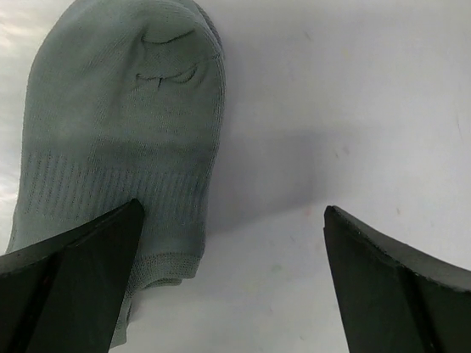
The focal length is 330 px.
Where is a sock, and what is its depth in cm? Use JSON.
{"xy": [124, 98], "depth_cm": 12.7}
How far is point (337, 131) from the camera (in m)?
0.184
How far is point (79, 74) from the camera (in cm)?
11.7
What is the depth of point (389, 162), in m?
0.206
